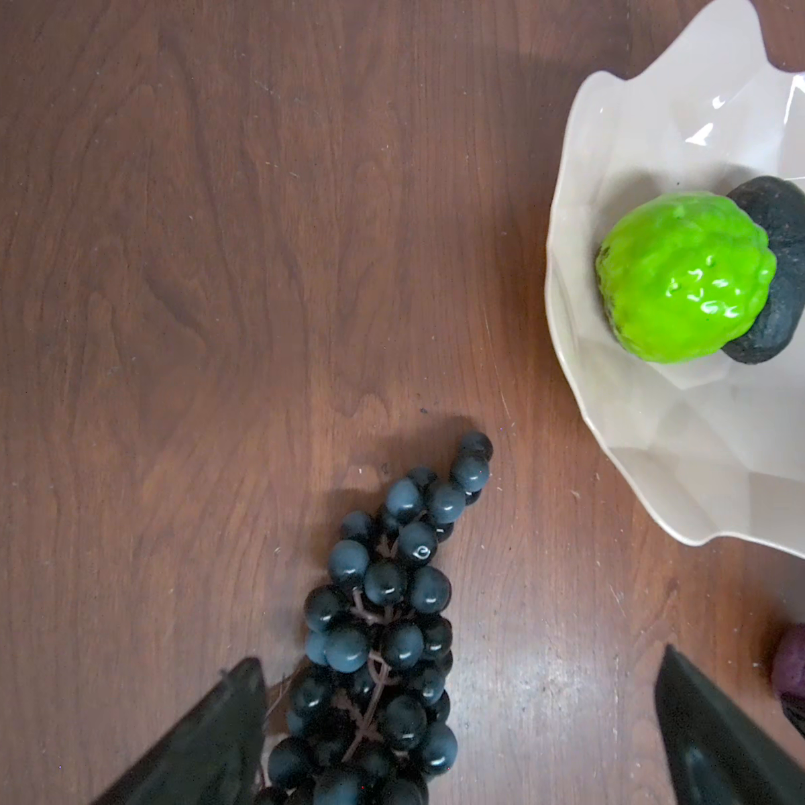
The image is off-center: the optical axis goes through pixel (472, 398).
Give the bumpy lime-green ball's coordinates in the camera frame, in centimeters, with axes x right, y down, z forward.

(10.1, -6.7, 20.7)

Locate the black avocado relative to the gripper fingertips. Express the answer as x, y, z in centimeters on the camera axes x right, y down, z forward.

(16.1, -15.6, 14.2)

